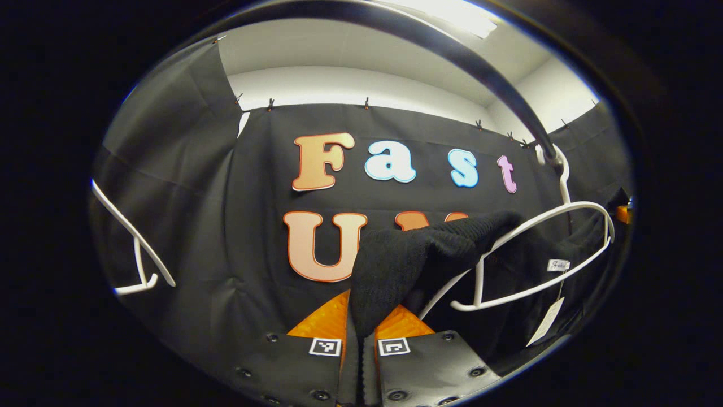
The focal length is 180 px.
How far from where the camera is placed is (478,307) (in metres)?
0.16

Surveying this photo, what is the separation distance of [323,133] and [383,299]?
86.1 cm

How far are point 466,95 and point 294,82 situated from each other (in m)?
2.28

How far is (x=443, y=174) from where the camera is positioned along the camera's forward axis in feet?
2.59

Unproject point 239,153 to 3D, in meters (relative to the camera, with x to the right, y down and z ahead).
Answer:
(-0.614, -0.298, 0.724)

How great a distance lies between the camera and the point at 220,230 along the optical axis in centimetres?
58.2

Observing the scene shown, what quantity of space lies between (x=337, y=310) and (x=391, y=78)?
7.906 ft

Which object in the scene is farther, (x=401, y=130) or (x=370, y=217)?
(x=401, y=130)

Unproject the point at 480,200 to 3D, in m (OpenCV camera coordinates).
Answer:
(0.604, -0.030, 0.771)

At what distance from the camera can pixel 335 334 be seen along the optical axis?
0.07 meters

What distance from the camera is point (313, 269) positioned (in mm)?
671

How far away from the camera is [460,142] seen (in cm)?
87.5

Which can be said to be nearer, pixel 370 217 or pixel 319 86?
pixel 370 217

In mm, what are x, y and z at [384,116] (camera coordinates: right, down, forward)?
(128, -552, 873)

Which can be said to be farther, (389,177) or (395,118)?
(395,118)

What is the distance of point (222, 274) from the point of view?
52.7cm

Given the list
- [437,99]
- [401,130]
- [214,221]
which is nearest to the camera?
[214,221]

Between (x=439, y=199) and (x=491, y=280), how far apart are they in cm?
61.9

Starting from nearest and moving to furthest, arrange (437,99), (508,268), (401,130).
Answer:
(508,268) < (401,130) < (437,99)

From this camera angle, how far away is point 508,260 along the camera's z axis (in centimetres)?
17.2

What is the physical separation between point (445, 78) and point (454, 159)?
6.152ft

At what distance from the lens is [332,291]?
2.163 ft

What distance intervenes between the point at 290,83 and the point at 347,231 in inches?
72.59
